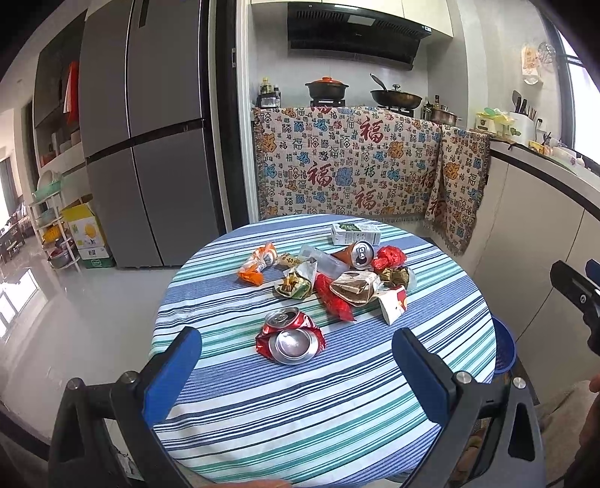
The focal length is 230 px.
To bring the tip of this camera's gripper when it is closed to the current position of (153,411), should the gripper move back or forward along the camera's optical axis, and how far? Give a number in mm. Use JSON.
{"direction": "back", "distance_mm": 74}

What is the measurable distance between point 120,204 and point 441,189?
177.7 centimetres

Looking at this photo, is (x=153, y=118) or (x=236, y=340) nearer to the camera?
(x=236, y=340)

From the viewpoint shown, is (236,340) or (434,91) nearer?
(236,340)

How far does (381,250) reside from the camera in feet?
1.507

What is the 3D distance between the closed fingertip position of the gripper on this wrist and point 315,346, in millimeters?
190

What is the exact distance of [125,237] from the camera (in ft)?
3.743

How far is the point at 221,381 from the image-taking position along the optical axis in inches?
10.50

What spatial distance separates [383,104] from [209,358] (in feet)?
4.814

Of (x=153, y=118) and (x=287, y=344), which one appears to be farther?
(x=153, y=118)

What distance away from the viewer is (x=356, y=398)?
0.809 feet

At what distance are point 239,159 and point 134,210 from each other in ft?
2.274

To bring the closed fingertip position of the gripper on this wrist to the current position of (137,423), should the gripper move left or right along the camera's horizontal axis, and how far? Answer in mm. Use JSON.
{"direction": "left", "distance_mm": 48}

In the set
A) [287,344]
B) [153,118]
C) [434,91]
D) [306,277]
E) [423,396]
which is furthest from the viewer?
[434,91]

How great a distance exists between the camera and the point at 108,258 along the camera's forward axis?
1.253m

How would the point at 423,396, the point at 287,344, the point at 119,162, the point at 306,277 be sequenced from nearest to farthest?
1. the point at 423,396
2. the point at 287,344
3. the point at 306,277
4. the point at 119,162

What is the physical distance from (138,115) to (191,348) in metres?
1.232

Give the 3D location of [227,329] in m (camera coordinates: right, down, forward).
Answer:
(-0.108, 0.114, 0.341)

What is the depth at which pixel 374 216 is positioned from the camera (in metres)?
1.177

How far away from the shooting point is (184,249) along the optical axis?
3.942 feet

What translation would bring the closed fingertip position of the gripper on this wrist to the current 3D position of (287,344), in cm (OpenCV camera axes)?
(-1.1, 8.3, 16.5)

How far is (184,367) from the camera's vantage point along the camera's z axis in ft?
0.288

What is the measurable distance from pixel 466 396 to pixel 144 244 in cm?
148.8

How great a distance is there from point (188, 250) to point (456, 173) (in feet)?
4.875

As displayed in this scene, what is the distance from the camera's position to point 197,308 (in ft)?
1.232

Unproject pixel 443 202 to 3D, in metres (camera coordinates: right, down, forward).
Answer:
(0.787, -0.291, 1.016)

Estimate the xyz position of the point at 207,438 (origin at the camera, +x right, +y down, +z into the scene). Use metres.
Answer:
(-0.105, 0.216, 0.196)
